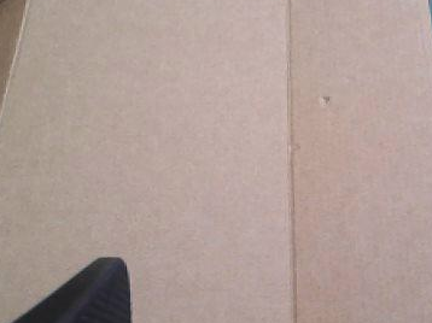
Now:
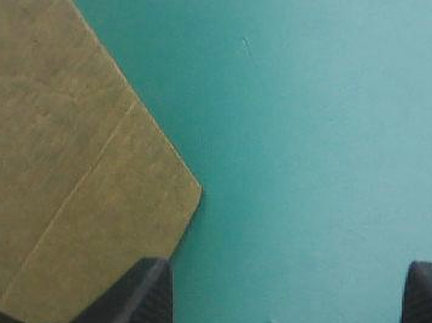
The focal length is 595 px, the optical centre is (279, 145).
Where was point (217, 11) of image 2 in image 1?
out of view
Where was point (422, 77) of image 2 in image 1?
out of view
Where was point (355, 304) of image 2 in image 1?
out of view
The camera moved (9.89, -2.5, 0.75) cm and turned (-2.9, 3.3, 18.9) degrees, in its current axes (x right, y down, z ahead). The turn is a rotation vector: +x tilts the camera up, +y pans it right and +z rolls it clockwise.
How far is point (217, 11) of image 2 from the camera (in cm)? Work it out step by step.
Same point in image 1: out of view, so can't triangulate
Depth by eye ≈ 39.2 cm
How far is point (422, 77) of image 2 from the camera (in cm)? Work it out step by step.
Same point in image 1: out of view, so can't triangulate
Depth by eye ≈ 34.4 cm
